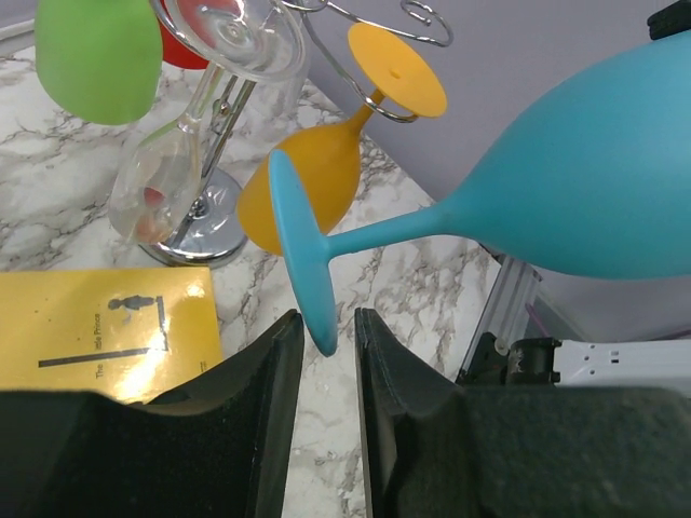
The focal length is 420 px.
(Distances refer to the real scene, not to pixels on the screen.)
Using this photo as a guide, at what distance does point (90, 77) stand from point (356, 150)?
0.187 m

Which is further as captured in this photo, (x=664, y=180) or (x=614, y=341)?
(x=614, y=341)

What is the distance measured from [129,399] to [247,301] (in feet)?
0.545

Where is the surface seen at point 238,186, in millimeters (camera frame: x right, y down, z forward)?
(-145, -102, 549)

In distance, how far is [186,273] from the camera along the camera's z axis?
47.5cm

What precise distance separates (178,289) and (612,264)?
16.89 inches

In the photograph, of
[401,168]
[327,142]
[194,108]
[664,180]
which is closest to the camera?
[664,180]

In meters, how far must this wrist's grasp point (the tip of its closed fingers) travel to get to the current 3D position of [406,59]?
0.201

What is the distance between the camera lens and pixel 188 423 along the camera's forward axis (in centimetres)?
4.5

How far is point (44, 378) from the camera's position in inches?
14.70

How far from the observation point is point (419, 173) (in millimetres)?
785

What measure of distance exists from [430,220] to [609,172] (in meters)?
0.055

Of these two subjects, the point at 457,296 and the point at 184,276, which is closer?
the point at 184,276

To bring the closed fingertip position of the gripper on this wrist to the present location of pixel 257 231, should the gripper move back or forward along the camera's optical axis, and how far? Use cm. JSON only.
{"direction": "forward", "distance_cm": 18.3}

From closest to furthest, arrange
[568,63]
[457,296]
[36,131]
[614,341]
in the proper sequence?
[36,131] → [568,63] → [457,296] → [614,341]

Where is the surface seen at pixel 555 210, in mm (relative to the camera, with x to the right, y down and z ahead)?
(62, -16, 126)

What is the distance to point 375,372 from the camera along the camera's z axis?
8.9 cm

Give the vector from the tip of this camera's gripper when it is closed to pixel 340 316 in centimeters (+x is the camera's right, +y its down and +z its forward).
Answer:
(-0.5, 5.1, 42.1)

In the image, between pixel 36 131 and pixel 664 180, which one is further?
pixel 36 131

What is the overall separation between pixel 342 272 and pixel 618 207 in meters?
0.490

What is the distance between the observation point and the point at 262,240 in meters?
0.335

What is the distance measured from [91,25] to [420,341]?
520 millimetres

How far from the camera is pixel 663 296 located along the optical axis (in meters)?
0.723

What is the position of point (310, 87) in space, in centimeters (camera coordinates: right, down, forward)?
(-6.7, -30.2, 72.1)

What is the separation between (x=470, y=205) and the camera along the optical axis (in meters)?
0.140

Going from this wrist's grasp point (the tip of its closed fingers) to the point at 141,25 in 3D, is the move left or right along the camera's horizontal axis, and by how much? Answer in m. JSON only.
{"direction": "left", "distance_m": 0.126}

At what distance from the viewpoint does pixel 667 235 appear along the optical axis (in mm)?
119
